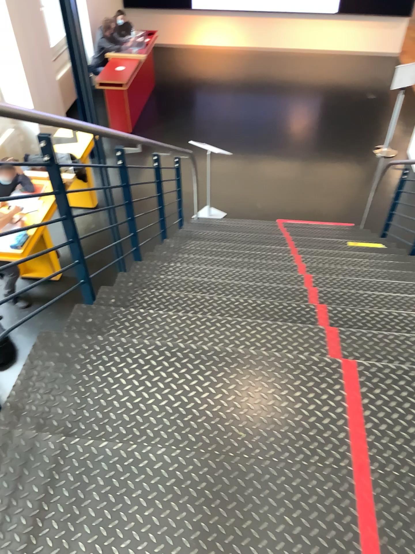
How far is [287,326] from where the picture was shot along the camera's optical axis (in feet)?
6.65

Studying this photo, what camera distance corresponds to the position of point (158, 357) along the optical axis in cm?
172

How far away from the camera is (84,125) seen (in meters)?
1.78

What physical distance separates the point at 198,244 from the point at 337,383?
2.47m

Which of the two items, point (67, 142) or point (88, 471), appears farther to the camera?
point (67, 142)

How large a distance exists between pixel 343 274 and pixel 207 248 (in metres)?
1.14

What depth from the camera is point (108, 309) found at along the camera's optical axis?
221 cm

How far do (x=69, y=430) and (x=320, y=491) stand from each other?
77 cm

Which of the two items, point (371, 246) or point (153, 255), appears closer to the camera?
point (153, 255)

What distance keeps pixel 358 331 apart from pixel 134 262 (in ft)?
5.53

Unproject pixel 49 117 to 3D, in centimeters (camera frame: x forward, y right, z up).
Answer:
(155, -53, 52)

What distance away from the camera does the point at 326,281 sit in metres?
2.84

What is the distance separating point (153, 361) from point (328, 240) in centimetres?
330

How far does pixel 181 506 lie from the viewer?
127 cm

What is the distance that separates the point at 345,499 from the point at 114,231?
2.06m

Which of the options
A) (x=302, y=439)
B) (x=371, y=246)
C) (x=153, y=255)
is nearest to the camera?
(x=302, y=439)

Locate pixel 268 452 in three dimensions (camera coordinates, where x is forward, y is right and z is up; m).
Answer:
(1.39, 0.19, -0.55)

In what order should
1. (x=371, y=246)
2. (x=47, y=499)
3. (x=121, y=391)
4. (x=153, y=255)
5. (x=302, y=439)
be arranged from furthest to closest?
(x=371, y=246) → (x=153, y=255) → (x=121, y=391) → (x=302, y=439) → (x=47, y=499)

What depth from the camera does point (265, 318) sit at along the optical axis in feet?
6.98

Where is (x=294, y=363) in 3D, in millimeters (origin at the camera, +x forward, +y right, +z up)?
(1692, 321, -340)

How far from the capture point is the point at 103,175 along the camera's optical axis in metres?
2.55

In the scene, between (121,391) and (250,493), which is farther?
(121,391)

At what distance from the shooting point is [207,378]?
1591 mm
